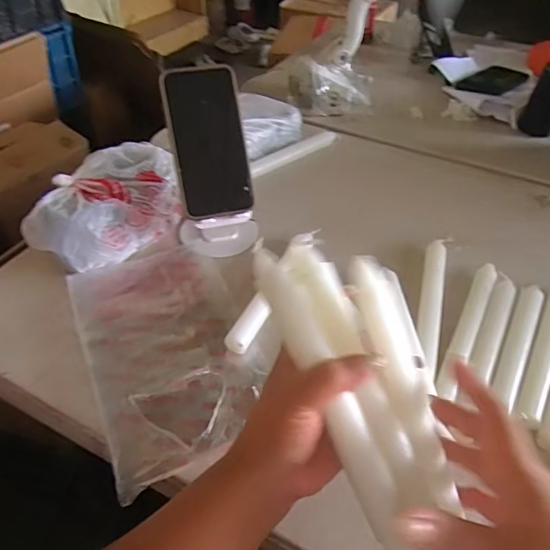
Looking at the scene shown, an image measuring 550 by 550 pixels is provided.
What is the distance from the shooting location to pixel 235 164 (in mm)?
554

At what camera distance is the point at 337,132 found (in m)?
0.817

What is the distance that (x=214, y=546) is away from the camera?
28.8 cm

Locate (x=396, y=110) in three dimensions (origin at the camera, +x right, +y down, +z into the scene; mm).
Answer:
(222, -300, 890)

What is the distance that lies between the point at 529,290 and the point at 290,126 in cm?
43.4

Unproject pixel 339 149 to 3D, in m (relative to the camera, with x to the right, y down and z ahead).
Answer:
(0.103, -0.200, 0.780)

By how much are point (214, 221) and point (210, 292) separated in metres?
0.079

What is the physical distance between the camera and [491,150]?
2.662ft

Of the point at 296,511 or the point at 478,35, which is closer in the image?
the point at 296,511

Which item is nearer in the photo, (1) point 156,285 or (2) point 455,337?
(2) point 455,337

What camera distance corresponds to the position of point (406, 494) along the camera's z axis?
0.290 meters

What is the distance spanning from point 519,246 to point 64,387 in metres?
0.531

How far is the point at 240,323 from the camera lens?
484mm

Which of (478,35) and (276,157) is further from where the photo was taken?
(478,35)

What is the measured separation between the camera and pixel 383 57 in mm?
1100

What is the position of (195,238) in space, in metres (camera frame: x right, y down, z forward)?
(-0.099, -0.045, 0.608)

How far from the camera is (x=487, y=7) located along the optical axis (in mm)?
1209

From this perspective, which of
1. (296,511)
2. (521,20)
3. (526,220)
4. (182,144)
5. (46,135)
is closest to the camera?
(296,511)

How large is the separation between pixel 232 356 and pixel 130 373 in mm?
99

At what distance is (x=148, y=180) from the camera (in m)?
0.594

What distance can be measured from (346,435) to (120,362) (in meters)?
0.258

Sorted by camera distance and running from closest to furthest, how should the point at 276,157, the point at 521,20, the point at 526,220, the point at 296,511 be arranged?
the point at 296,511, the point at 526,220, the point at 276,157, the point at 521,20

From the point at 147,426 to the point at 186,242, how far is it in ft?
0.826
